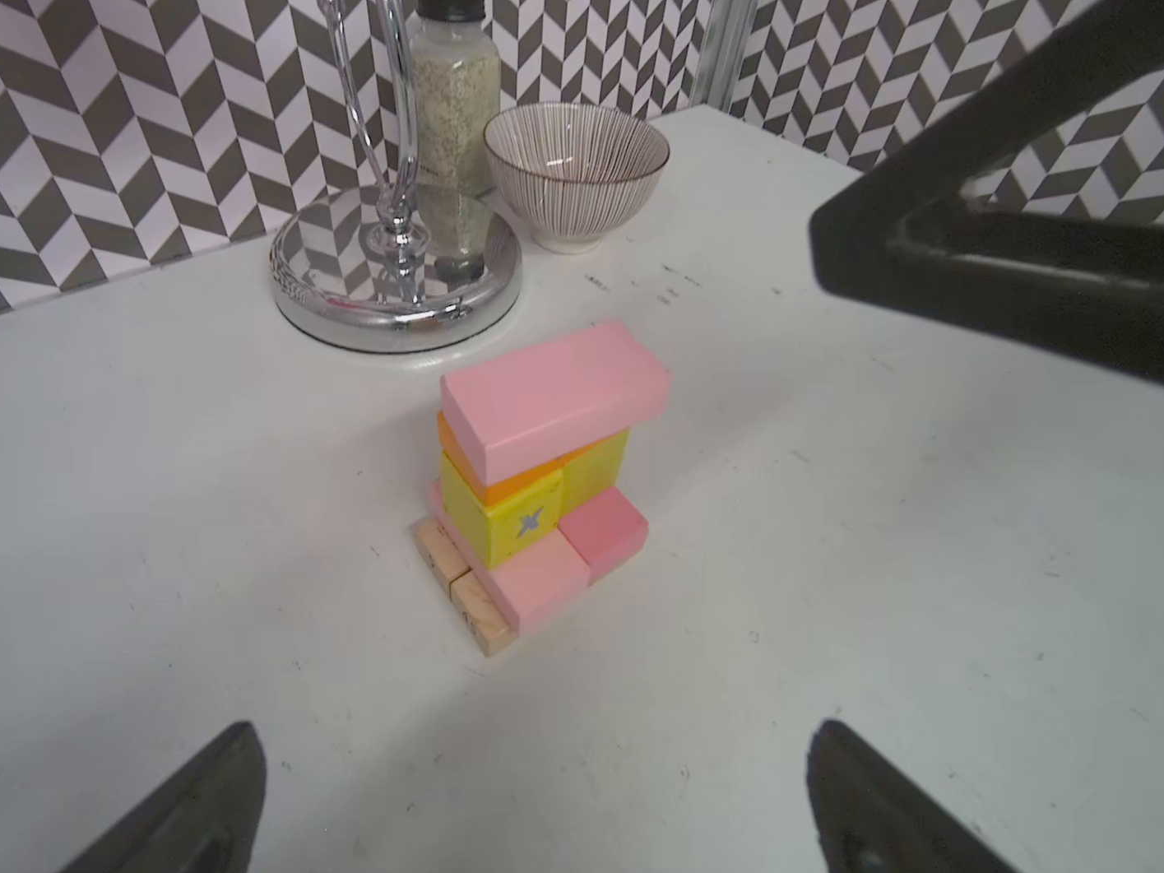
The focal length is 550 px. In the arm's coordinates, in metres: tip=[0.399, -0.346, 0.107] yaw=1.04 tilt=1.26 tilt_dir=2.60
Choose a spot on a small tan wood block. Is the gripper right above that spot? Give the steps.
Small tan wood block: at (494, 636)
Where the gripper would land: (511, 870)
Gap right in the image ≈ -0.005 m
Gap up in the image ≈ 0.058 m
Image right, in the arm's axes = (cos(yaw), sin(yaw)) = (cos(1.04), sin(1.04)) = (0.506, 0.862)
Image up, in the arm's axes = (-sin(yaw), cos(yaw)) = (-0.862, 0.506)
Move = gap right × image right + gap up × image up = -0.005 × (0.506, 0.862) + 0.058 × (-0.862, 0.506) = (-0.053, 0.025) m
New position = tip + move = (0.399, -0.346) + (-0.053, 0.025) = (0.346, -0.321) m
Distance to move = √((-0.053)² + 0.025²) = 0.059 m
Lined up (within 0.02 m)? 0.059 ≥ 0.02, so no
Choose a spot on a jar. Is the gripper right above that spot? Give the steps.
Jar: at (456, 63)
Where the gripper would land: (511, 870)
Gap right in the image ≈ -0.040 m
Gap up in the image ≈ 0.376 m
Image right, in the arm's axes = (cos(yaw), sin(yaw)) = (cos(1.04), sin(1.04)) = (0.506, 0.862)
Image up, in the arm's axes = (-sin(yaw), cos(yaw)) = (-0.862, 0.506)
Move = gap right × image right + gap up × image up = -0.040 × (0.506, 0.862) + 0.376 × (-0.862, 0.506) = (-0.344, 0.156) m
New position = tip + move = (0.399, -0.346) + (-0.344, 0.156) = (0.055, -0.190) m
Distance to move = √((-0.344)² + 0.156²) = 0.378 m
Lined up (within 0.02 m)? 0.378 ≥ 0.02, so no
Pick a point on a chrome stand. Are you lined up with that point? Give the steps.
Chrome stand: at (396, 262)
Where the gripper would land: (511, 870)
Gap right in the image ≈ -0.070 m
Gap up in the image ≈ 0.269 m
Image right, in the arm's axes = (cos(yaw), sin(yaw)) = (cos(1.04), sin(1.04)) = (0.506, 0.862)
Image up, in the arm's axes = (-sin(yaw), cos(yaw)) = (-0.862, 0.506)
Move = gap right × image right + gap up × image up = -0.070 × (0.506, 0.862) + 0.269 × (-0.862, 0.506) = (-0.267, 0.076) m
New position = tip + move = (0.399, -0.346) + (-0.267, 0.076) = (0.132, -0.270) m
Distance to move = √((-0.267)² + 0.076²) = 0.278 m
Lined up (within 0.02 m)? 0.278 ≥ 0.02, so no
